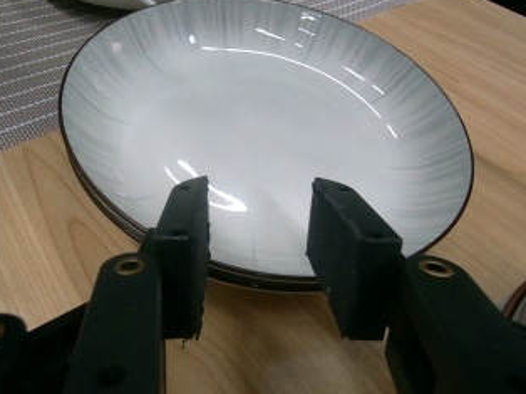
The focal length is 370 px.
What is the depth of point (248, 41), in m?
0.221
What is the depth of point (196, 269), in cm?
7.6
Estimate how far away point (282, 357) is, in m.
0.132
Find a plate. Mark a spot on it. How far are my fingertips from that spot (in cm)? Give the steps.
Where the fingertips would meet: pixel (252, 213), depth: about 11.2 cm
Plate: pixel (263, 99), depth: about 20.7 cm
Forward = object depth - fingertip depth = 20.7 - 11.2 = 9.5 cm
Right of the fingertips: about 1.4 cm
Down from the fingertips: about -5.9 cm
Distance = sqrt(forward^2 + right^2 + down^2) = sqrt(9.5^2 + 1.4^2 + (-5.9)^2) = 11.3 cm
